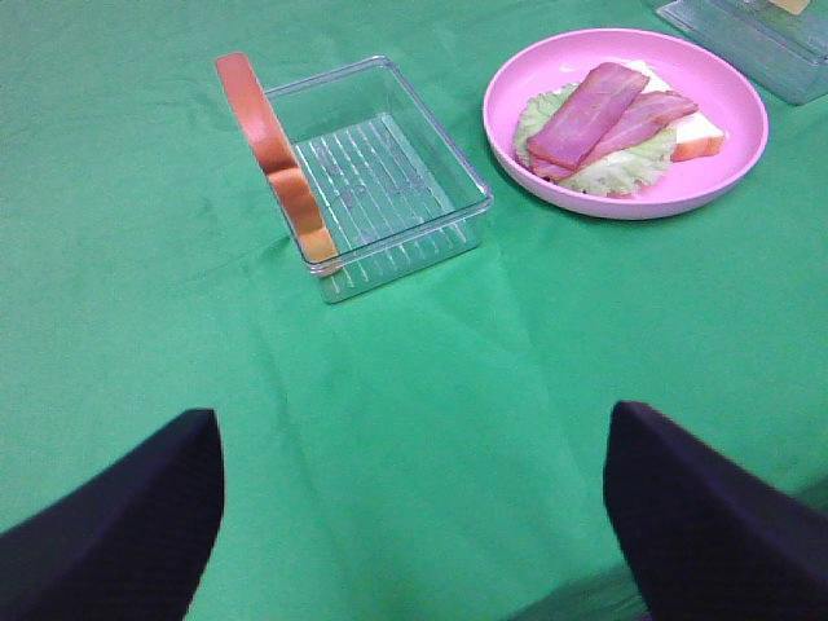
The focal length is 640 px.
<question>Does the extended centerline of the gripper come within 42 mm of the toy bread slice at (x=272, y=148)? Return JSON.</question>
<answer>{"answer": false}</answer>
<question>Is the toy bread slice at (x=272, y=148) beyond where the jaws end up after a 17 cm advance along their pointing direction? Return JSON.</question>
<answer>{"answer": true}</answer>
